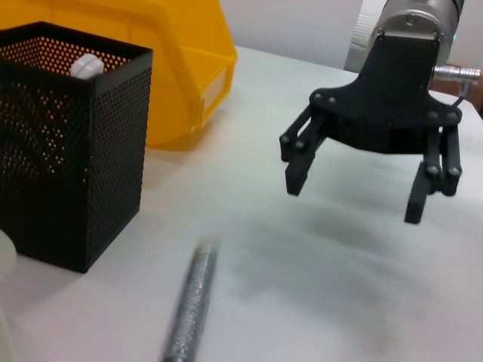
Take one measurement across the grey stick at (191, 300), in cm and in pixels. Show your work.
Real span ≈ 1.5 cm
Opposite edges: (180, 297), (208, 305)
Apparent span = √((208 - 180)² + (305 - 297)²) = 29 px
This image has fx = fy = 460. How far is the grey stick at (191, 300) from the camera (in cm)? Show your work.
Depth = focal length · real span / apparent span = 460 · 1.5 / 29 = 23.8 cm
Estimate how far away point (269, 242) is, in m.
0.31
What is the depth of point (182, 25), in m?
0.46
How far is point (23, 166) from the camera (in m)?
0.23
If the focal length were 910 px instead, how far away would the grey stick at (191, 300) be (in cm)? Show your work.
Depth = focal length · real span / apparent span = 910 · 1.5 / 29 = 47.1 cm
